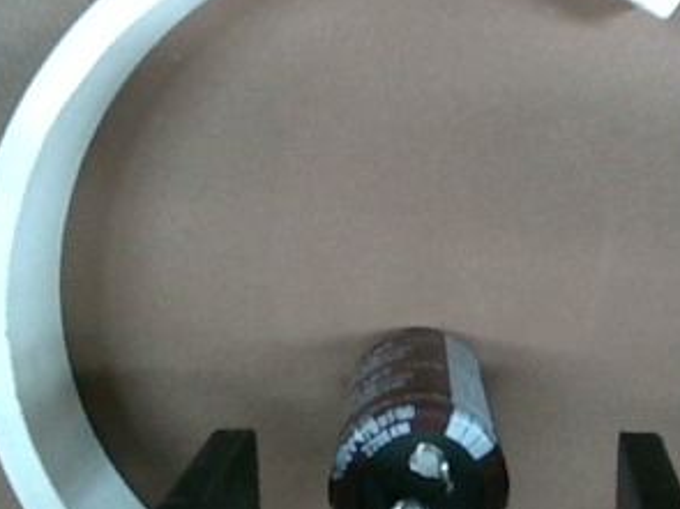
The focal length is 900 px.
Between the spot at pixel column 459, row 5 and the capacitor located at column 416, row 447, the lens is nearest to the capacitor located at column 416, row 447.
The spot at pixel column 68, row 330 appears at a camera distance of 197 mm.
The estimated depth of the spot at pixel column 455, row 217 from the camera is 188 mm.
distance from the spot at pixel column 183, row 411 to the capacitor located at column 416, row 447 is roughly 70 mm
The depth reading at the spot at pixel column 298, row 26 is 182 mm.
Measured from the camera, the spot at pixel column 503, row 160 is 185 mm away.
